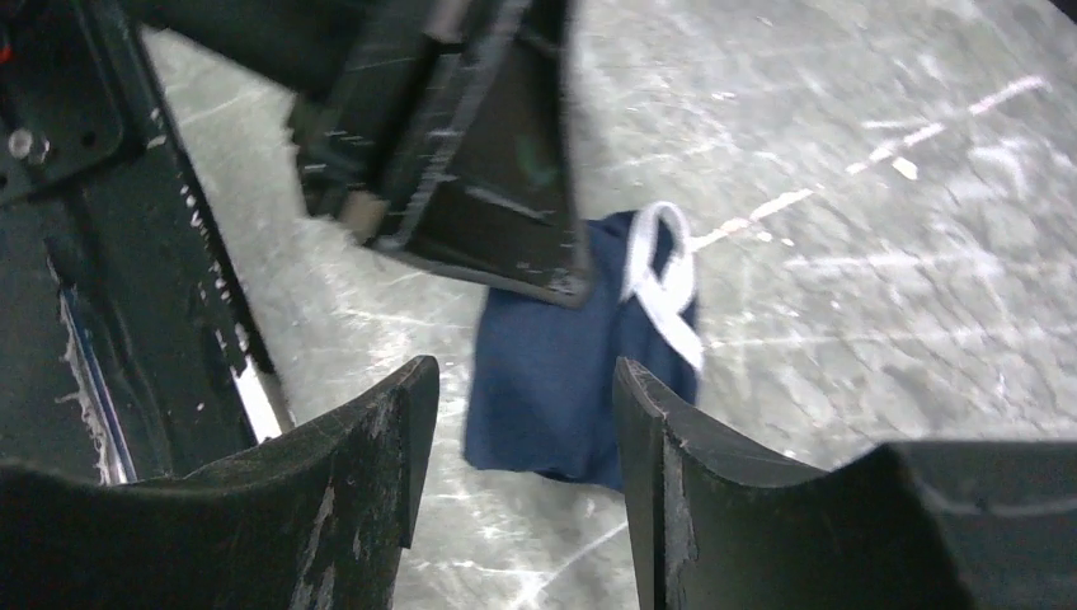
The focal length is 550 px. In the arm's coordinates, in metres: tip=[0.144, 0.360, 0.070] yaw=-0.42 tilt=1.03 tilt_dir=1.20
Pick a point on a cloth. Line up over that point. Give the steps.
Cloth: pixel (548, 346)
Going straight down, the gripper lands at: (539, 374)
Error right in the image ≈ 0.003 m
Error up in the image ≈ 0.009 m
Image right, in the arm's axes = (cos(yaw), sin(yaw)) = (cos(-0.42), sin(-0.42)) = (0.913, -0.408)
Image up, in the arm's axes = (-sin(yaw), cos(yaw)) = (0.408, 0.913)
Move = error right · image right + error up · image up = 0.003 · (0.913, -0.408) + 0.009 · (0.408, 0.913) = (0.006, 0.007) m
New position = tip + move = (0.144, 0.360) + (0.006, 0.007) = (0.150, 0.367) m
Length of the move = √(0.006² + 0.007²) = 0.009 m
Already lined up (within 0.02 m)? 0.009 < 0.02, so yes
